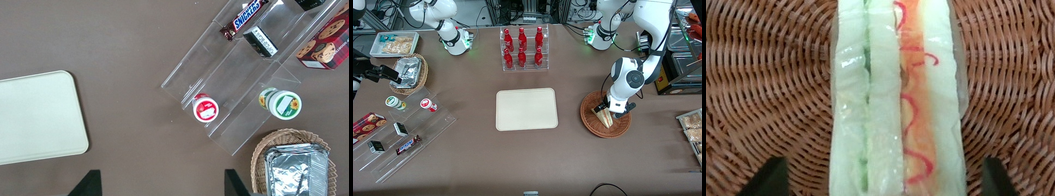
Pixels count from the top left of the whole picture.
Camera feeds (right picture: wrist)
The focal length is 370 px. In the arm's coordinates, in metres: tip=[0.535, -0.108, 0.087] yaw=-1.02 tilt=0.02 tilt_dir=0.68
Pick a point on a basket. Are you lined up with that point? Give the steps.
Basket: at (725, 36)
Spot straight below the gripper: (888, 167)
Gap right in the picture: about -0.106 m
Gap up in the picture: about 0.052 m
Picture right, in the arm's axes = (cos(yaw), sin(yaw)) = (cos(-1.02), sin(-1.02)) = (0.523, -0.852)
Picture up, in the arm's axes = (-sin(yaw), cos(yaw)) = (0.852, 0.523)
Move = gap right * picture right + gap up * picture up = -0.106 * (0.523, -0.852) + 0.052 * (0.852, 0.523) = (-0.011, 0.118) m
New position = tip + move = (0.535, -0.108) + (-0.011, 0.118) = (0.524, 0.010) m
Distance to move = sqrt((-0.011)^2 + 0.118^2) = 0.119 m
Lined up (within 0.02 m)? 0.119 >= 0.02, so no
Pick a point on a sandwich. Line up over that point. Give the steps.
Sandwich: at (895, 92)
Spot straight below the gripper: (888, 167)
Gap right in the picture: about 0.004 m
Gap up in the picture: about 0.040 m
Picture right, in the arm's axes = (cos(yaw), sin(yaw)) = (cos(-1.02), sin(-1.02)) = (0.523, -0.852)
Picture up, in the arm's axes = (-sin(yaw), cos(yaw)) = (0.852, 0.523)
Move = gap right * picture right + gap up * picture up = 0.004 * (0.523, -0.852) + 0.040 * (0.852, 0.523) = (0.036, 0.018) m
New position = tip + move = (0.535, -0.108) + (0.036, 0.018) = (0.571, -0.090) m
Distance to move = sqrt(0.036^2 + 0.018^2) = 0.040 m
Lined up already (within 0.02 m)? 0.040 >= 0.02, so no
